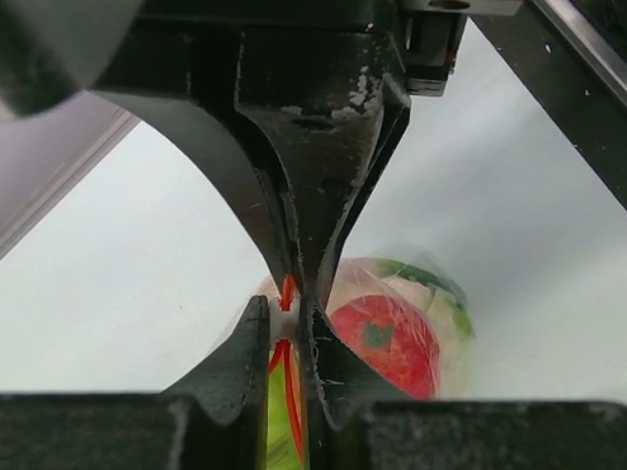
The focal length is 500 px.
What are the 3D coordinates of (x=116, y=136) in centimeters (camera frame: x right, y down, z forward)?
(-22.6, -11.4, 55.7)

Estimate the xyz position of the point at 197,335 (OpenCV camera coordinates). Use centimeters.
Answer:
(-10.8, 9.2, 45.2)

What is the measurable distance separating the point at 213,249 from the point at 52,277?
0.236 metres

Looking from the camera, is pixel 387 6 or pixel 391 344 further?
pixel 391 344

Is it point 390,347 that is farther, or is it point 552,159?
point 552,159

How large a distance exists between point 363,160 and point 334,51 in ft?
0.111

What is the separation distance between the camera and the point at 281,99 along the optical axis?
0.252ft

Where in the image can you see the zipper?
(282, 356)

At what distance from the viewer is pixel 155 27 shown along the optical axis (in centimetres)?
7.7

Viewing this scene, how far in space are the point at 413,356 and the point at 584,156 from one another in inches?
7.93

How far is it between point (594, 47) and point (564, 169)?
0.269 ft

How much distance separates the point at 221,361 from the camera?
0.309 ft

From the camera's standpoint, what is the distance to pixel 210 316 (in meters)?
0.448

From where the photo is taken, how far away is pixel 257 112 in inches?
3.21

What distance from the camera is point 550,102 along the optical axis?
34.7 centimetres

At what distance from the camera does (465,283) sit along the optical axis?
35.2 cm

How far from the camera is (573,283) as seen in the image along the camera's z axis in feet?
1.059

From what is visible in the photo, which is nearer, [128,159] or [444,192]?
[444,192]
